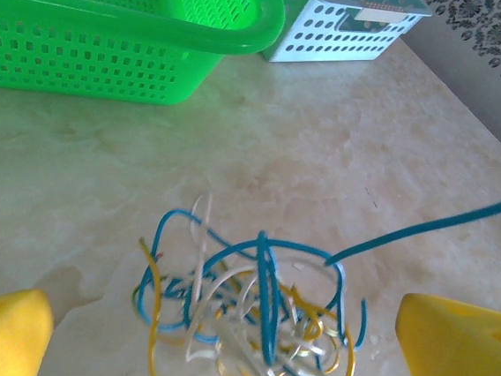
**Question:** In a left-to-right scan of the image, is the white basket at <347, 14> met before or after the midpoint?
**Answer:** After.

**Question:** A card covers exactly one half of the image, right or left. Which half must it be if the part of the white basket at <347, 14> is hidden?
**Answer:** Right.

